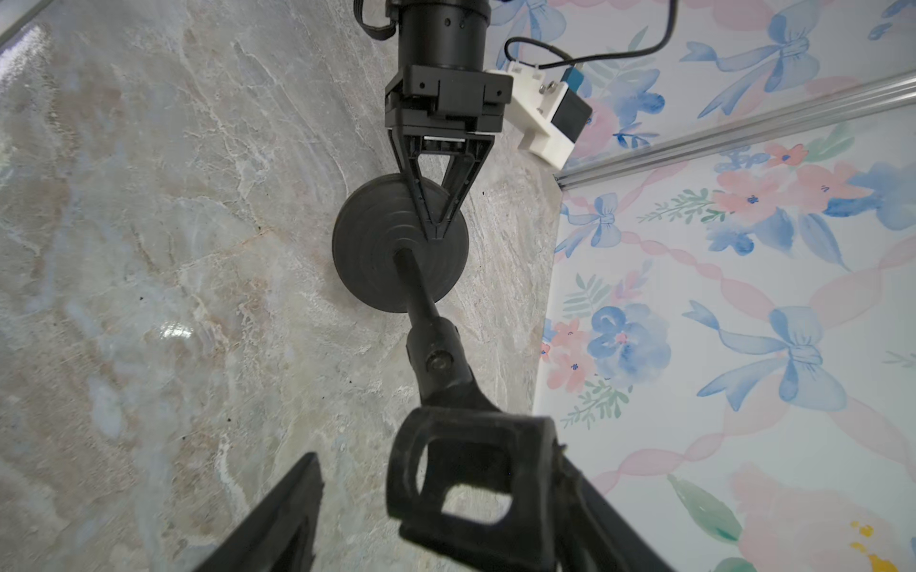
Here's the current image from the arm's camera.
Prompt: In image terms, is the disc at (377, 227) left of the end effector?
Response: yes

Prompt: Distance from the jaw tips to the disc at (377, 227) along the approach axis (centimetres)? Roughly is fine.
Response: 17

